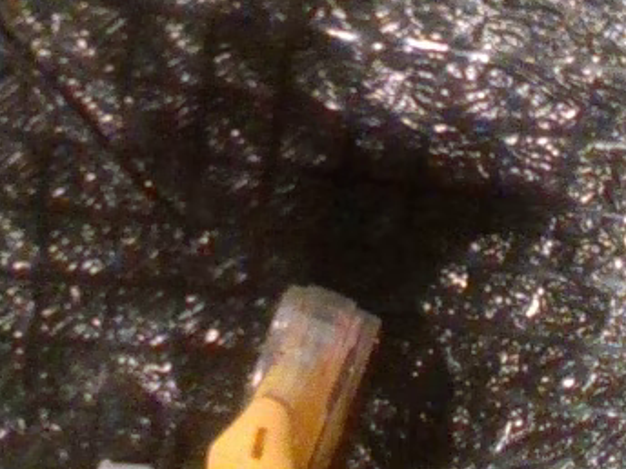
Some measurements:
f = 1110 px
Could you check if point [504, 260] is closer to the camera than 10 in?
yes

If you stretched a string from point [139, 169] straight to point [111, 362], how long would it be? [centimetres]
2.5 cm

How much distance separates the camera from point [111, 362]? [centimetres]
13.8 cm

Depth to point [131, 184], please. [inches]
5.1 in

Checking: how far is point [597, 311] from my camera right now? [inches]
5.4 in

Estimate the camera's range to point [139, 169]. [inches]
5.1 in

